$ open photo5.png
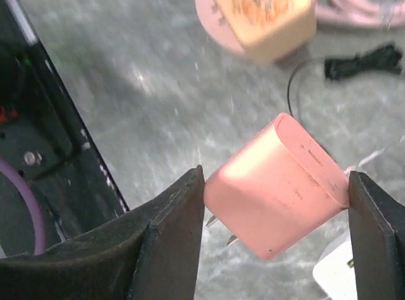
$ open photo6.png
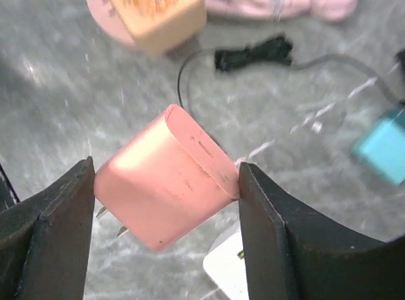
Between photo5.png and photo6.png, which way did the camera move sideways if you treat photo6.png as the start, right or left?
Left.
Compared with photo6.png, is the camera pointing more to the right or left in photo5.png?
Left.
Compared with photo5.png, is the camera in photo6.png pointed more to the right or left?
Right.
